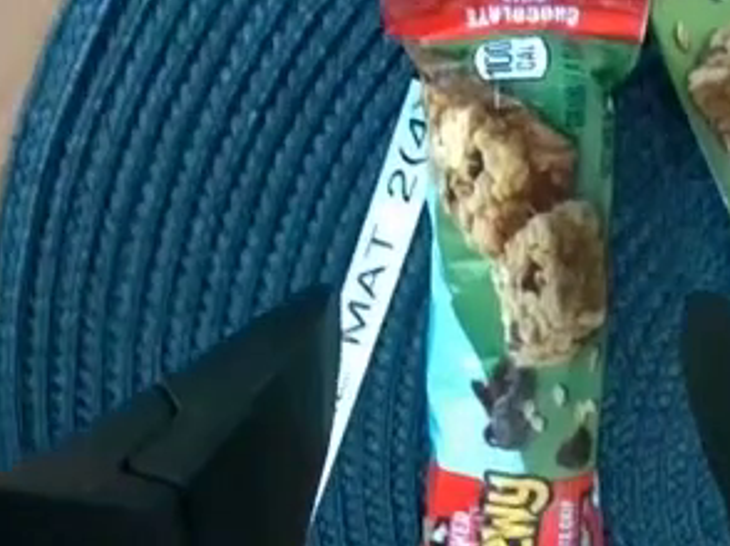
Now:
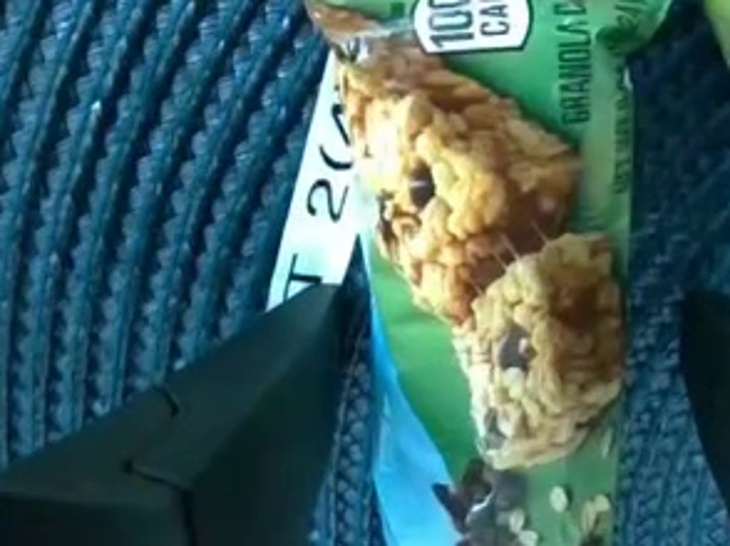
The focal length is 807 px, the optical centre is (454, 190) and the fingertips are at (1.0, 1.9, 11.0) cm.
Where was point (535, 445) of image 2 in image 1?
[543, 351]
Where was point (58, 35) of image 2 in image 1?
[232, 66]
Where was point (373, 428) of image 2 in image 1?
[428, 341]
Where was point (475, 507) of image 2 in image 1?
[500, 398]
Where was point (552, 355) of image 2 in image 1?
[557, 285]
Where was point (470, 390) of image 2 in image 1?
[501, 308]
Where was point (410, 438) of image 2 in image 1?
[456, 347]
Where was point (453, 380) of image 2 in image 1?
[489, 301]
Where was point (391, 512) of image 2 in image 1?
[437, 409]
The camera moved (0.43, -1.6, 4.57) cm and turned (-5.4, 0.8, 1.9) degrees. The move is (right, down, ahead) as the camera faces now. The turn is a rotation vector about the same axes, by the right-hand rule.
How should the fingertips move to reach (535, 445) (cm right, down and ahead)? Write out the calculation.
In image 1: (543, 351)
Lens distortion: small
Corrected for the turn = (543, 351) rotated by (5.4, -0.8, -1.9) degrees = (534, 270)
Shift in y = 270 - 445 = -175 px
Pixels from centre = 270 - 190 = 80 px
Depth = (focal length · move down - pixels from centre · move ahead) / shift = (807 · (-1.6) - 80 · 4.57) / (-175) = (-1291.2 - 365.6) / (-175) = -1656.8 / (-175) = 9.5 cm
Right of the camera = (x - centre x) · depth / focal length = (535 - 454) · 9.5 / 807 = 1.0 cm
Down from the camera = (y - centre y) · depth / focal length = (445 - 190) · 9.5 / 807 = 3.0 cm
From the fingertips = (right, down, depth) - fingertips = (1.0, 3.0, 9.5) - (1.0, 1.9, 11.0) = (0.0, 1.1, -1.5) cm
If I closed now, would that point be between the fingertips? yes
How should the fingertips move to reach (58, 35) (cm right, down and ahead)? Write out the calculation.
In image 1: (232, 66)
Lens distortion: small
Corrected for the turn = (232, 66) rotated by (5.4, -0.8, -1.9) degrees = (210, -6)
Shift in x = 210 - 58 = 152 px
Pixels from centre = 210 - 454 = -244 px
Depth = (focal length · move right - pixels from centre · move ahead) / shift = (807 · 0.43 - (-244) · 4.57) / 152 = (347.01 - (-1115.08)) / 152 = 1462.09 / 152 = 9.6 cm
Right of the camera = (x - centre x) · depth / focal length = (58 - 454) · 9.6 / 807 = -4.7 cm
Down from the camera = (y - centre y) · depth / focal length = (35 - 190) · 9.6 / 807 = -1.8 cm
From the fingertips = (right, down, depth) - fingertips = (-4.7, -1.8, 9.6) - (1.0, 1.9, 11.0) = (-5.7, -3.7, -1.4) cm
If I closed now, would that point be between the fingertips? no
